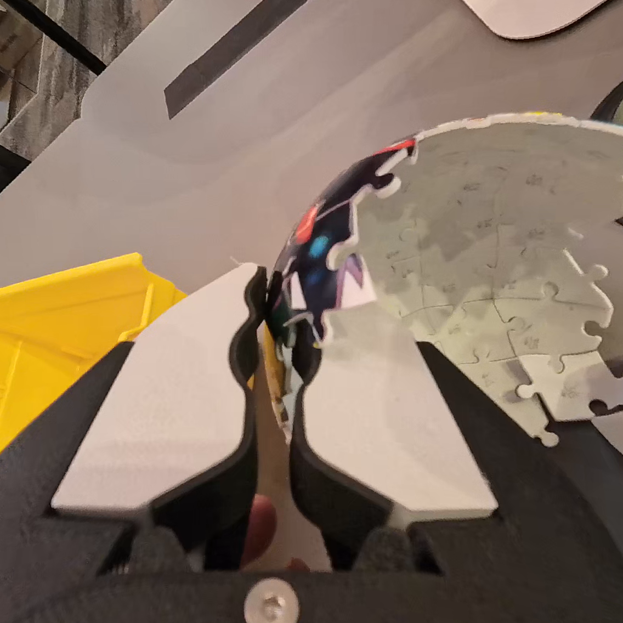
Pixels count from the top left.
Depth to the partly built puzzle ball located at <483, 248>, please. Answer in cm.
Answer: 17.2 centimeters
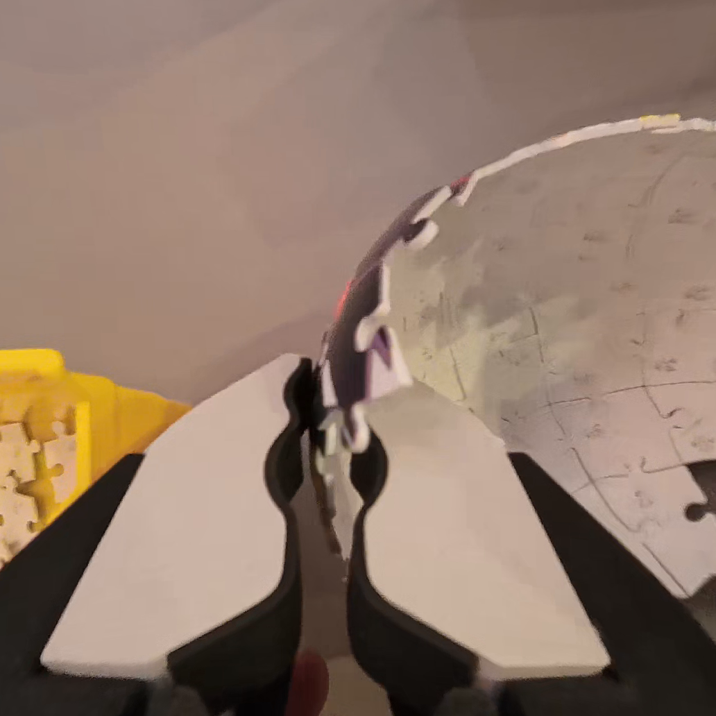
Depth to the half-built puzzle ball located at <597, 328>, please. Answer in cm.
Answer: 15.9 centimeters
